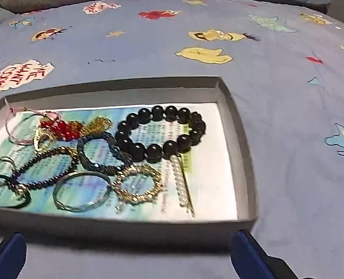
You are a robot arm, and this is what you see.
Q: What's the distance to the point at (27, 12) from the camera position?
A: 39.6 inches
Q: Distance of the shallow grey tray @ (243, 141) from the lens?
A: 7.7 inches
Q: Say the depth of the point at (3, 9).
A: 38.0 inches
